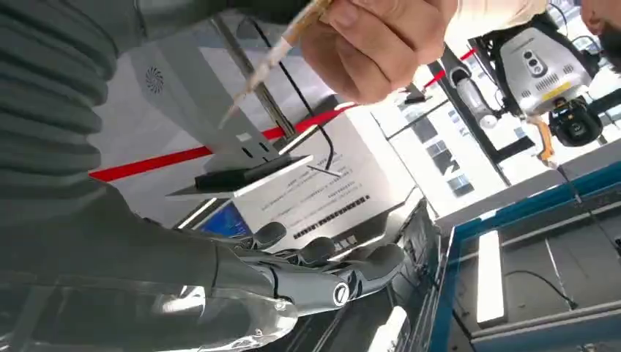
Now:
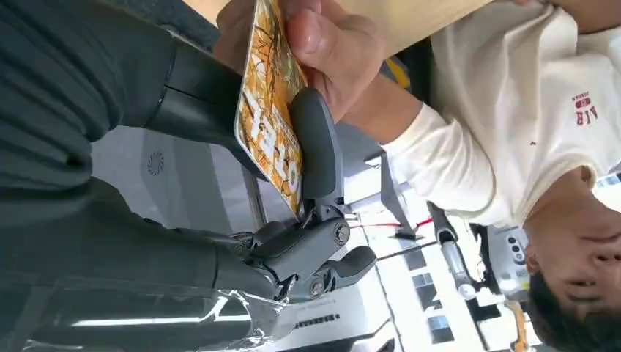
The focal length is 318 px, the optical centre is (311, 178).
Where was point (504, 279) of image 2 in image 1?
[525, 96]
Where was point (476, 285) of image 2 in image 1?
[497, 113]
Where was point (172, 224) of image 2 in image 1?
[195, 131]
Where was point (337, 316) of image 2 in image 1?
[367, 197]
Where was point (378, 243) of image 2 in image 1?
[388, 120]
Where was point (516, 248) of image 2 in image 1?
[534, 62]
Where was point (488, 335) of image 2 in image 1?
[508, 173]
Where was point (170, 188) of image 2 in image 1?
[179, 97]
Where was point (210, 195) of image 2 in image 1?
[219, 95]
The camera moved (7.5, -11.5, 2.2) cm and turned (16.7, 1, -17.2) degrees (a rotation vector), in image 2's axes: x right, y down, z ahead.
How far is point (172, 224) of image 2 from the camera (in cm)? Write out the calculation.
In image 1: (195, 131)
Lens distortion: small
With the camera's turn undone = (195, 131) rotated by (-16.7, -1, 17.2) degrees = (196, 190)
Disparity in y = 190 - 224 = -34 px
Pixels from centre = 190 - 178 = 12 px
Depth = (focal length · move down - pixels from centre · move ahead) / disparity = (318 · (-11.5) - 12 · 2.2) / (-34) = (-3657 - 26.4) / (-34) = -3683.4 / (-34) = 108.3 cm
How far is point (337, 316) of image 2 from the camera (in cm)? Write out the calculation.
In image 1: (367, 197)
Lens distortion: small
With the camera's turn undone = (367, 197) rotated by (-16.7, -1, 17.2) degrees = (342, 309)
Disparity in y = 309 - 316 = -7 px, too small to triangulate
Depth ≈ 521.0 cm
